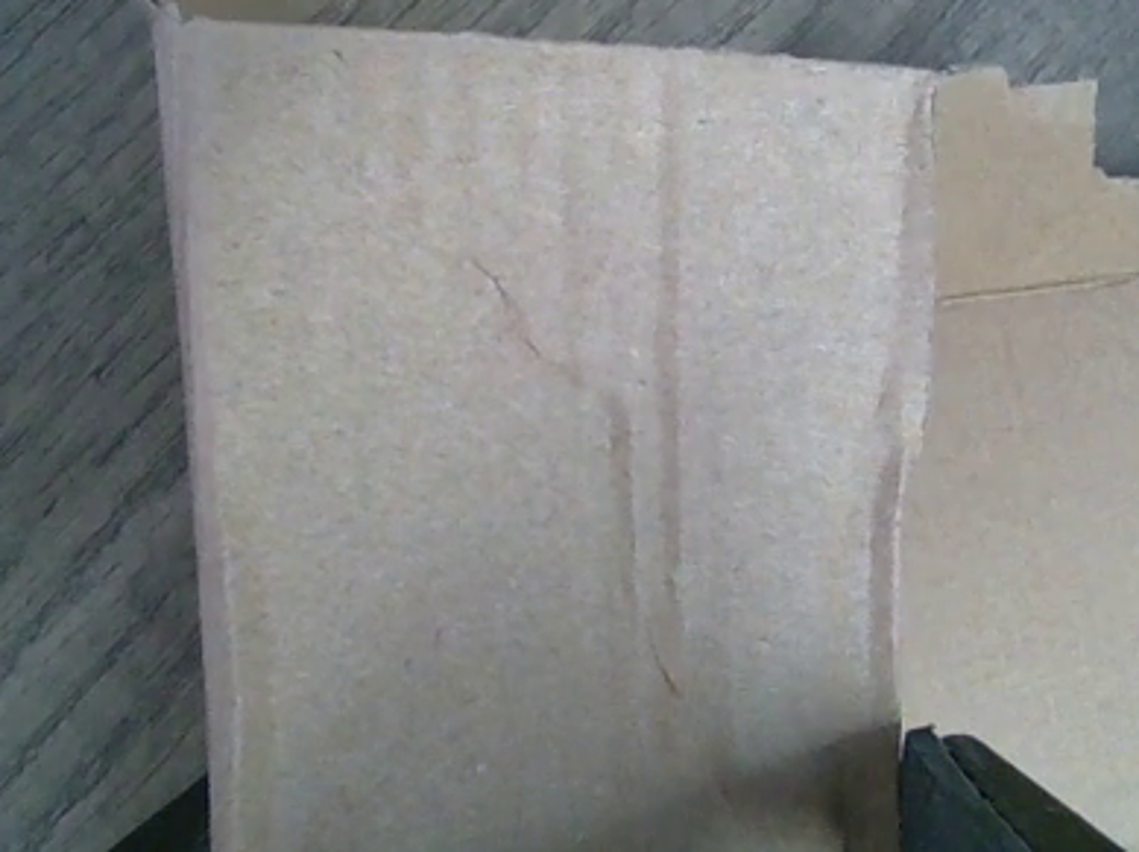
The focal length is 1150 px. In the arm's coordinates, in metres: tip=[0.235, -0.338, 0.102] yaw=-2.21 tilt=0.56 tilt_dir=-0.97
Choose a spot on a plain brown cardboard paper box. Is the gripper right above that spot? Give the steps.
Plain brown cardboard paper box: pixel (554, 604)
Going straight down, the gripper lands at: (610, 805)
Offset right in the picture ~ -0.007 m
Offset up in the picture ~ 0.018 m
Picture right, in the arm's axes = (cos(yaw), sin(yaw)) = (cos(-2.21), sin(-2.21)) = (-0.597, -0.803)
Picture up, in the arm's axes = (-sin(yaw), cos(yaw)) = (0.803, -0.597)
Move = offset right * picture right + offset up * picture up = -0.007 * (-0.597, -0.803) + 0.018 * (0.803, -0.597) = (0.019, -0.005) m
Goal = tip + move = (0.235, -0.338) + (0.019, -0.005) = (0.254, -0.343) m
Distance to move = sqrt(0.019**2 + (-0.005)**2) = 0.01965 m
Lined up (within 0.02 m)? 0.01965 < 0.02, so yes
